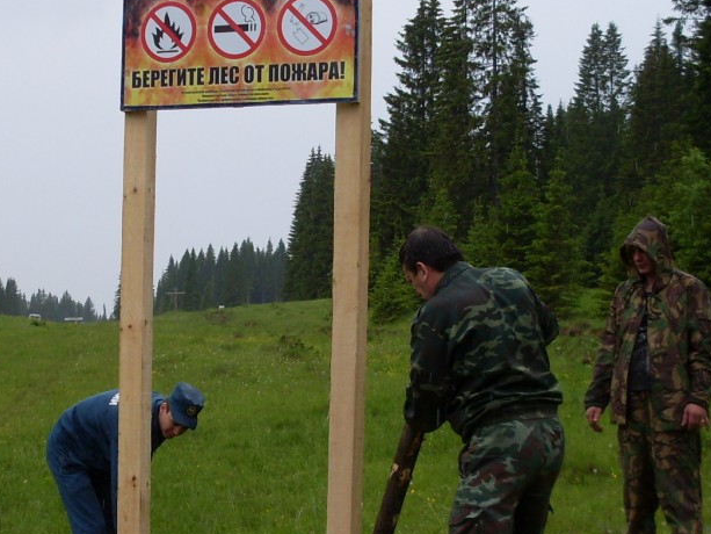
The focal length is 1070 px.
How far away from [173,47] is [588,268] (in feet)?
132

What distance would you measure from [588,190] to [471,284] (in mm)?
63660

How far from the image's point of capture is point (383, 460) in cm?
1213

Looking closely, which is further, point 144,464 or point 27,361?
point 27,361

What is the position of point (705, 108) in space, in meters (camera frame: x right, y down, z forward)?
(10.20, -4.59, 32.08)

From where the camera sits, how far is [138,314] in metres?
5.68

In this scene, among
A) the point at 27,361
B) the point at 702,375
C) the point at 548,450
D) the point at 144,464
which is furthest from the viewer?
the point at 27,361

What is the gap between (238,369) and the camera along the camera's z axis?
69.3 feet

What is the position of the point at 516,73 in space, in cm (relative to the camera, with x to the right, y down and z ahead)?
(725, -870, 4935)

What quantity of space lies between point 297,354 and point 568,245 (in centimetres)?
1341

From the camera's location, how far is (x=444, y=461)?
12.0 m

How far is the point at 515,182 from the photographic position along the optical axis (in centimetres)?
3153

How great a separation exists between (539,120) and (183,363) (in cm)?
4120

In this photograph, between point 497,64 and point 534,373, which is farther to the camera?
point 497,64

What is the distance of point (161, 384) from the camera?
780 inches

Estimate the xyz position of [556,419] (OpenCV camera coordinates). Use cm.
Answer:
(93, 71, 499)

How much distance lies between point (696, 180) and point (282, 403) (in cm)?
1174

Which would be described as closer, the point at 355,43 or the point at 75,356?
the point at 355,43

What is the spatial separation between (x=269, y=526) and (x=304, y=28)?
535cm

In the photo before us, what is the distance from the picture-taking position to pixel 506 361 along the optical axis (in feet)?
16.1

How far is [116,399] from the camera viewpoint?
7.19 meters

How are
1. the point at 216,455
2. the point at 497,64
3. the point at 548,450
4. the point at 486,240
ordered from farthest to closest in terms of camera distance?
the point at 497,64 > the point at 486,240 > the point at 216,455 > the point at 548,450

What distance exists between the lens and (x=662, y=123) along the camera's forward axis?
5512 cm
